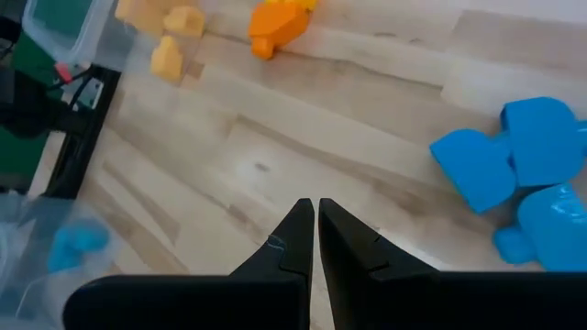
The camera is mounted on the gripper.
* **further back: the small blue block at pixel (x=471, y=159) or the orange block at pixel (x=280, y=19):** the orange block
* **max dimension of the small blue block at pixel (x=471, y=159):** 6.2 centimeters
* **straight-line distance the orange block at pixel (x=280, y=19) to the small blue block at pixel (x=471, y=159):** 24.7 centimeters
